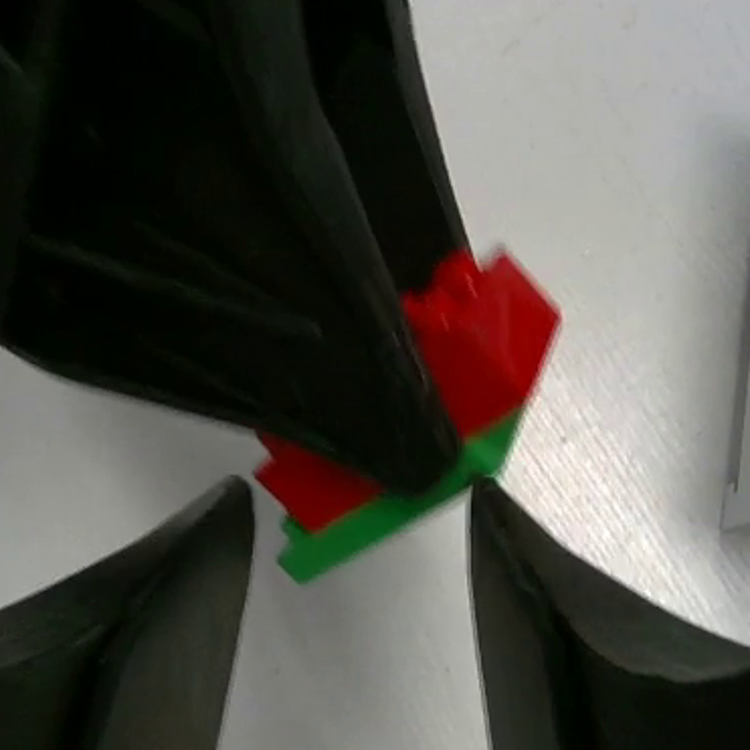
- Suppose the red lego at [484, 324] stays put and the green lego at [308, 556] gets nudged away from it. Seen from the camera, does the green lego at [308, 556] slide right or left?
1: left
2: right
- 1: left
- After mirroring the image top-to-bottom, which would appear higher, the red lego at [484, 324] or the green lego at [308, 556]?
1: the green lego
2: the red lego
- 1: the green lego
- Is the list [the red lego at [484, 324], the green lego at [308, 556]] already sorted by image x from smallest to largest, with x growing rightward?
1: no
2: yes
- 1: no
